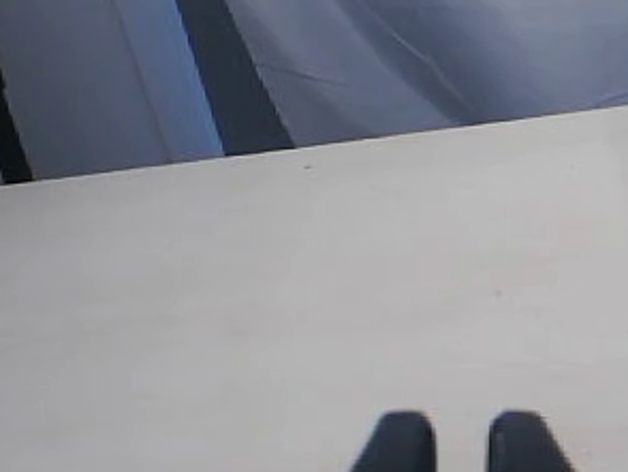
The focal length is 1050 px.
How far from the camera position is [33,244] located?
68.8cm

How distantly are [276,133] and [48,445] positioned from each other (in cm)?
59.3

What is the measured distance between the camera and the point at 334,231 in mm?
607

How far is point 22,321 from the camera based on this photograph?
0.601 meters

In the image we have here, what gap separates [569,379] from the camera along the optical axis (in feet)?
1.440

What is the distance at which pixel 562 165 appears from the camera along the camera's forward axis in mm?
614

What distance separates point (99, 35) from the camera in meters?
1.064

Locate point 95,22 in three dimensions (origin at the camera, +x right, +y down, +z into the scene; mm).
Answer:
(-210, -208, 1058)

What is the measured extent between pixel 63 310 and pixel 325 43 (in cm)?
43.5

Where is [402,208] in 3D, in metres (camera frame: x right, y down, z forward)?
(0.052, -0.016, 0.614)

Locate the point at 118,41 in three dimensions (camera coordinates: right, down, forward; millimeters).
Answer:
(-189, -191, 1064)

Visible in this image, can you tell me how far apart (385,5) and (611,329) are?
502mm

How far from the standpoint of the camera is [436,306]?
0.513 meters

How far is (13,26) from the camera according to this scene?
3.530ft

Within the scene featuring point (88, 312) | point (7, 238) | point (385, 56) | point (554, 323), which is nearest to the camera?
point (554, 323)

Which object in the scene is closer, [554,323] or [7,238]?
[554,323]

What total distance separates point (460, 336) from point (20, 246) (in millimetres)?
323

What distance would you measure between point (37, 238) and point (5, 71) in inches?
17.92

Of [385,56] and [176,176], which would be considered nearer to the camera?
[176,176]

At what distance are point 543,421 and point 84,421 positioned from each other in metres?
0.212

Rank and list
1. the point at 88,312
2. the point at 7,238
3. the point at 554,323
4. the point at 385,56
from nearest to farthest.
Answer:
the point at 554,323
the point at 88,312
the point at 7,238
the point at 385,56

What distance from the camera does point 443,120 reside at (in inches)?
37.15
